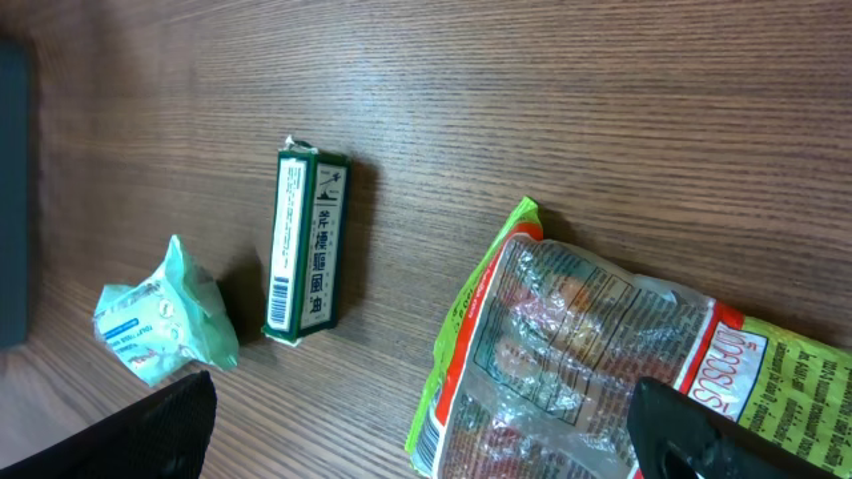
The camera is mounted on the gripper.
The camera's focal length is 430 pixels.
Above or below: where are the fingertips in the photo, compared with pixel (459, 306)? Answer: Below.
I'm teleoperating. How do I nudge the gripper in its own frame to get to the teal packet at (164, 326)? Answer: Left by 15.0cm, down by 7.8cm, forward by 13.2cm.
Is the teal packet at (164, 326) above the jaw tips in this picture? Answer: Yes.
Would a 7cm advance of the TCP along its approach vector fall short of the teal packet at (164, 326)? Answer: Yes.
